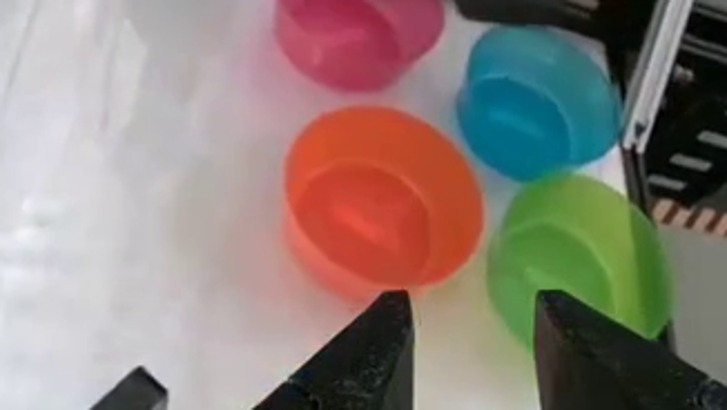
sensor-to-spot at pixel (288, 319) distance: 16.2 inches
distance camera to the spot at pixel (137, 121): 17.6 inches
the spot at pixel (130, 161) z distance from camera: 17.0 inches
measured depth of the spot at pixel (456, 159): 17.9 inches
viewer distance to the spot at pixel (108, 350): 14.7 inches
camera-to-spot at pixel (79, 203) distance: 16.1 inches
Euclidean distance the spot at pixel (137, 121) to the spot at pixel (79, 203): 2.6 inches
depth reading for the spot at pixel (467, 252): 16.8 inches
